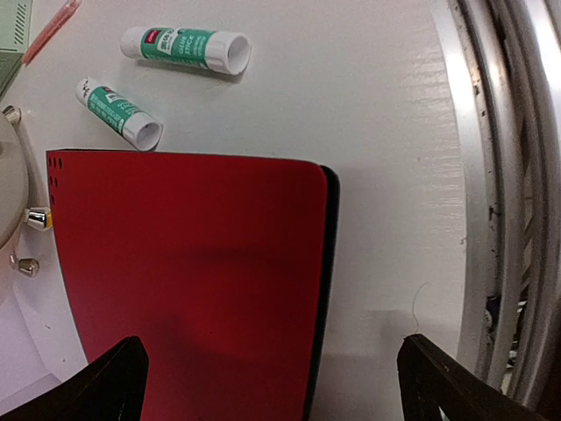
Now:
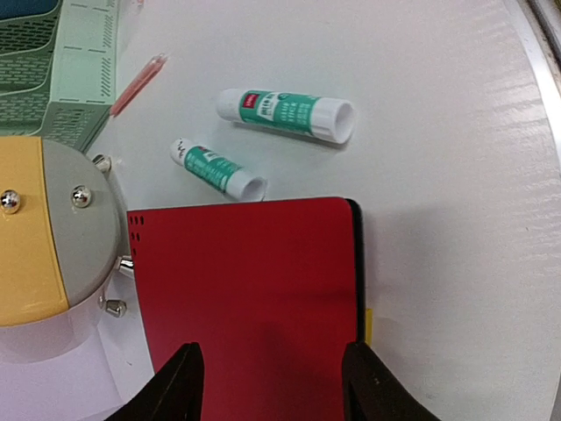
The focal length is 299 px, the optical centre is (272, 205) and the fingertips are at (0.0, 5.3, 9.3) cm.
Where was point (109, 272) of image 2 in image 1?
[17, 225]
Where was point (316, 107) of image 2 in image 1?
[211, 39]
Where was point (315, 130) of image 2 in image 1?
[209, 61]
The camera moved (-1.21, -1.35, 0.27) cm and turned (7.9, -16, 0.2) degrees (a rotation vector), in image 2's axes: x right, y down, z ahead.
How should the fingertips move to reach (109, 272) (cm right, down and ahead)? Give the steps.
Match in image 1: (17, 225)
Lens distortion: too large to triangulate
Depth ≈ 25.2 cm
Right of the camera ≈ -15.6 cm
Down from the camera ≈ 6.4 cm
From the fingertips = (right, down, depth) - fingertips = (-15.6, 6.4, 25.2) - (0.0, 5.3, 9.3) = (-15.6, 1.1, 15.9) cm
Between the fingers? no
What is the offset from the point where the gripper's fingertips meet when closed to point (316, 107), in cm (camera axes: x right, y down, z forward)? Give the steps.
Match in image 1: (211, 39)
Lens distortion: too large to triangulate
Depth ≈ 12.7 cm
Right of the camera ≈ 2.0 cm
Down from the camera ≈ -4.3 cm
From the fingertips = (right, down, depth) - fingertips = (2.0, -4.3, 12.7) - (0.0, 5.3, 9.3) = (2.0, -9.6, 3.4) cm
Between the fingers? no
